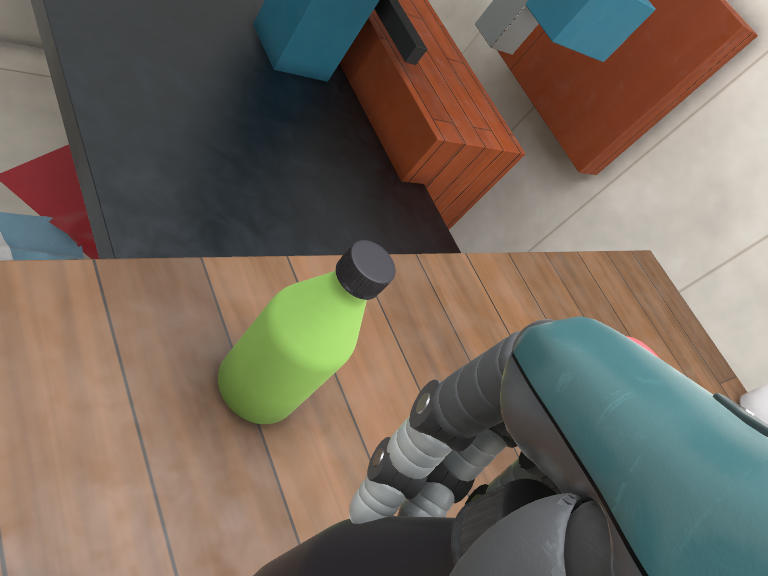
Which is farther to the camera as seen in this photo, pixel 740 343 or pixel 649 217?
pixel 649 217

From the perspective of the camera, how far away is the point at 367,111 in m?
1.27

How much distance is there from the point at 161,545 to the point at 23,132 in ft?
4.29

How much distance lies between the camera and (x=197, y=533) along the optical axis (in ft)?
1.34

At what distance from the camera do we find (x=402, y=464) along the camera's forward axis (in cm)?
17.9

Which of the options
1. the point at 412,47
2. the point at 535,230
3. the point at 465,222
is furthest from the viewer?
the point at 465,222

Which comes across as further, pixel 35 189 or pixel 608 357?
pixel 35 189

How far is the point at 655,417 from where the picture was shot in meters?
0.09

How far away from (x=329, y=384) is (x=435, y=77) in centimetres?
91.6

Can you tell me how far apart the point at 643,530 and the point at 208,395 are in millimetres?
429

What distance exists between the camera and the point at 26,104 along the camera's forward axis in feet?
4.70

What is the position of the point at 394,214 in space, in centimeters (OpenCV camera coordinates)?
(1.9, -13.6, 113.1)

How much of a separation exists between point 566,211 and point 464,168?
1.344 ft

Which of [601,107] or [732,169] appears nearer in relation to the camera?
[732,169]

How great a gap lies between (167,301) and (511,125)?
4.414 ft

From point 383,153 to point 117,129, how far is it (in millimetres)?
523

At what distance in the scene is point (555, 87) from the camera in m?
1.46

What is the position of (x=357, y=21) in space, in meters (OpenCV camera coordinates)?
(-0.050, -0.504, 1.154)

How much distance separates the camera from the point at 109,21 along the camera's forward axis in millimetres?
988

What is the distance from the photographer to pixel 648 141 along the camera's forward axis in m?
1.38

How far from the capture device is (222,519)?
424 millimetres

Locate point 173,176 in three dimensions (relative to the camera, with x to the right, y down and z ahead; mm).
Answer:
(-303, -161, 878)

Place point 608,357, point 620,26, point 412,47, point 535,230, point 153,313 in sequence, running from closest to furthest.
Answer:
point 608,357, point 153,313, point 620,26, point 412,47, point 535,230
